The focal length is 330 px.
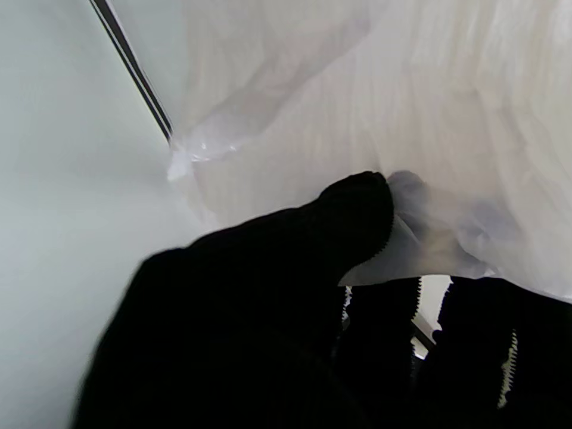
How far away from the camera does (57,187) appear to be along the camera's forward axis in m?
1.044

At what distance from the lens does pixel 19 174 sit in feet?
3.183

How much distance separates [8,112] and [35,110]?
0.053 m

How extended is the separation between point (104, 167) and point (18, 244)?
12.51 inches

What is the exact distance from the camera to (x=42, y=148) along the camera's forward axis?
0.975m

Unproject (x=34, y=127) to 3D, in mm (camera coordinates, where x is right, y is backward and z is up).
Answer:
(-655, -942, 227)

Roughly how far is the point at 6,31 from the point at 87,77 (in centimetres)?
17.6

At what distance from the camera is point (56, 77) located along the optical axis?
3.013ft

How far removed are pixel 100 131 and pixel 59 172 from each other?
0.537 ft

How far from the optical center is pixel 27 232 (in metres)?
1.042

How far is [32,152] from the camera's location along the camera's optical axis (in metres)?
0.966

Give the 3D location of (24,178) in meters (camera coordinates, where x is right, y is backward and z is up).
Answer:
(-0.708, -0.980, 0.098)

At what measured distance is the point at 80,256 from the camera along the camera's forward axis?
46.42 inches

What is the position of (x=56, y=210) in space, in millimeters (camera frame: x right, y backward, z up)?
(-682, -1070, 13)

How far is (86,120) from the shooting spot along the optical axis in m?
1.012

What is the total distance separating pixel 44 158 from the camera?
99.0 centimetres
